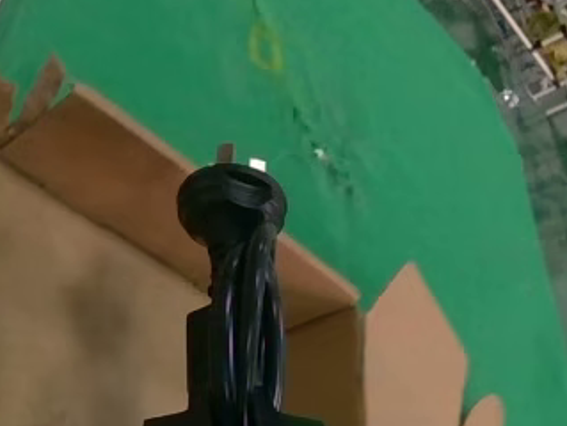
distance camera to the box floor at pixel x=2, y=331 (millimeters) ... 242
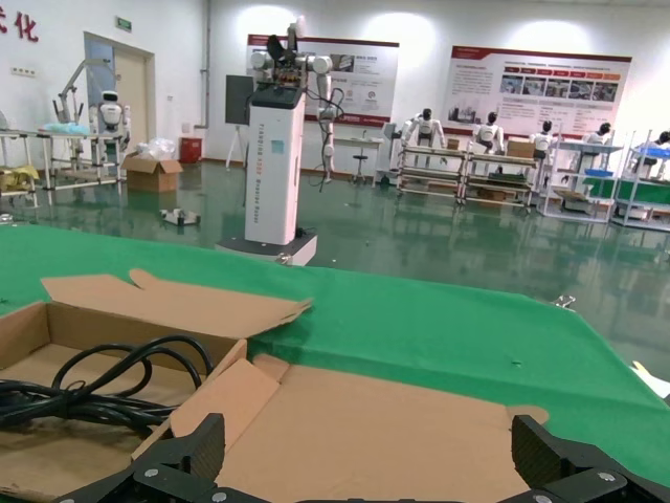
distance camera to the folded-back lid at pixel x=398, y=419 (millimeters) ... 396
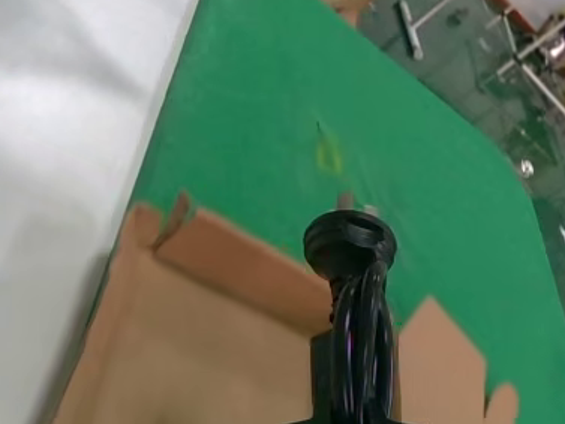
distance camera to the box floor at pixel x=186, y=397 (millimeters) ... 350
